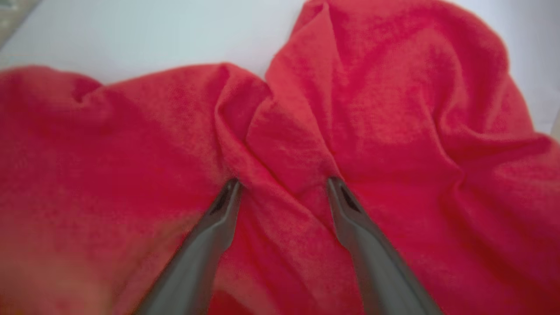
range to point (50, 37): 96 mm
